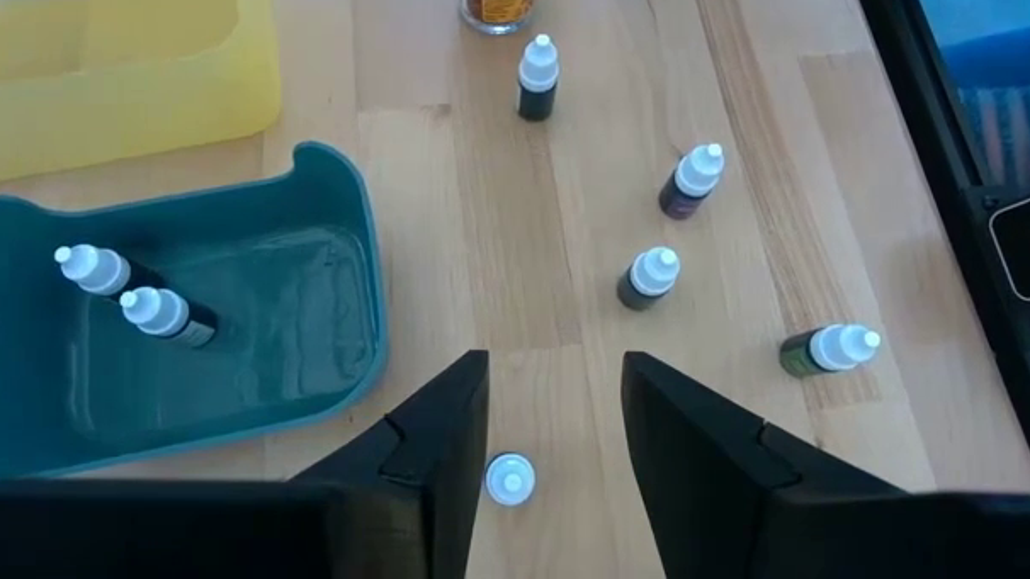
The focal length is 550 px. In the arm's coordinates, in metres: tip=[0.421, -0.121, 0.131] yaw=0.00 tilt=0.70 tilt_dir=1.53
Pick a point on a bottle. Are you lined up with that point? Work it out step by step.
Bottle: at (831, 348)
Where the gripper would land if lowered straight down: (518, 430)
Gap right in the picture ≈ 0.122 m
Gap up in the picture ≈ 0.028 m
Picture right, in the arm's axes = (cos(yaw), sin(yaw)) = (cos(0.00), sin(0.00)) = (1.000, 0.000)
Picture up, in the arm's axes = (-sin(yaw), cos(yaw)) = (0.000, 1.000)
Move = gap right × picture right + gap up × picture up = 0.122 × (1.000, 0.000) + 0.028 × (0.000, 1.000) = (0.122, 0.028) m
Goal = tip + move = (0.421, -0.121) + (0.122, 0.028) = (0.543, -0.093) m
Length of the move = √(0.122² + 0.028²) = 0.125 m
Lined up (within 0.02 m)? 0.125 ≥ 0.02, so no
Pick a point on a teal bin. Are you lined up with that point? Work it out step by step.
Teal bin: at (102, 394)
Where the gripper would land if lowered straight down: (518, 430)
Gap right in the picture ≈ -0.177 m
Gap up in the picture ≈ 0.014 m
Picture right, in the arm's axes = (cos(yaw), sin(yaw)) = (cos(0.00), sin(0.00)) = (1.000, 0.000)
Picture up, in the arm's axes = (-sin(yaw), cos(yaw)) = (0.000, 1.000)
Move = gap right × picture right + gap up × picture up = -0.177 × (1.000, 0.000) + 0.014 × (0.000, 1.000) = (-0.177, 0.014) m
Goal = tip + move = (0.421, -0.121) + (-0.177, 0.014) = (0.244, -0.107) m
Length of the move = √((-0.177)² + 0.014²) = 0.178 m
Lined up (within 0.02 m)? 0.178 ≥ 0.02, so no
